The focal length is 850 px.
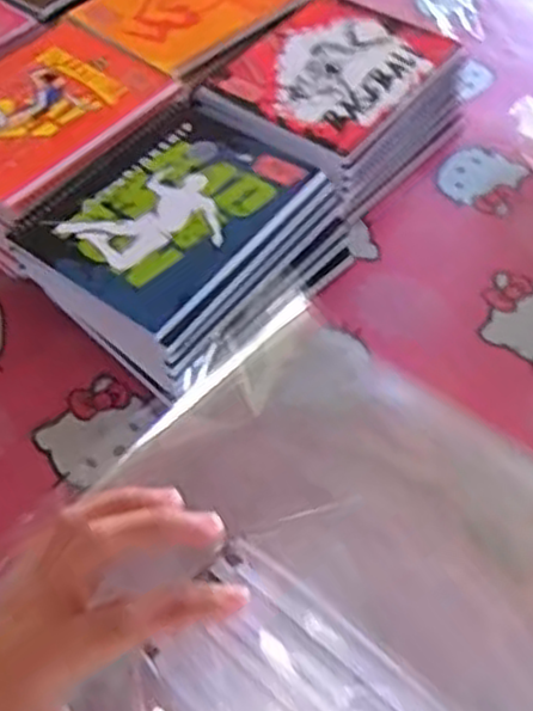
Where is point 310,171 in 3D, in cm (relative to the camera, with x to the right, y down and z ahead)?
(3.4, -14.2, 65.5)

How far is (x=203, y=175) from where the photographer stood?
2.113ft

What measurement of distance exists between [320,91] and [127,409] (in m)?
0.315

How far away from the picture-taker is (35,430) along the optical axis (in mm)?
595

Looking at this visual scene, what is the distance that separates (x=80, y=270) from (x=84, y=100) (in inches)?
7.45

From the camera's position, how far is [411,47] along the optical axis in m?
0.751

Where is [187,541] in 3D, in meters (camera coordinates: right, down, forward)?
(-0.030, 0.069, 0.332)

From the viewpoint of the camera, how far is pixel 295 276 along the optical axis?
64.9 centimetres

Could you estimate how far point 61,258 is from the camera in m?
0.596

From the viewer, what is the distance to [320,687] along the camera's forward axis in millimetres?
321

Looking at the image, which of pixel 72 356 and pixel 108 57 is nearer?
pixel 72 356

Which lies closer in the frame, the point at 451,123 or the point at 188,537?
the point at 188,537

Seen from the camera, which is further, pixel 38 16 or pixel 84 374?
pixel 38 16

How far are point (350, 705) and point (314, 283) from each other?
0.389 meters

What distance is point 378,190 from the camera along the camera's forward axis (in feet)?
2.389

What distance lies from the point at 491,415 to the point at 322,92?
0.296m

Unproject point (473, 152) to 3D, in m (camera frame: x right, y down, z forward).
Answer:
(0.187, -0.184, 0.779)

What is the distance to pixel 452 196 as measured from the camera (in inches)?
29.81

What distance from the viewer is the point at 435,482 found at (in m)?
0.585

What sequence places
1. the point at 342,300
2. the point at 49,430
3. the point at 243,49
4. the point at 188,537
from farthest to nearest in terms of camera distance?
the point at 243,49
the point at 342,300
the point at 49,430
the point at 188,537

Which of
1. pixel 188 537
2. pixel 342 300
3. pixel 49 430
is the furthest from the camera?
pixel 342 300

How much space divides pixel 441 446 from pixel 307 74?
1.101 feet

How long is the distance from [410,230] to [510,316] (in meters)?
0.114
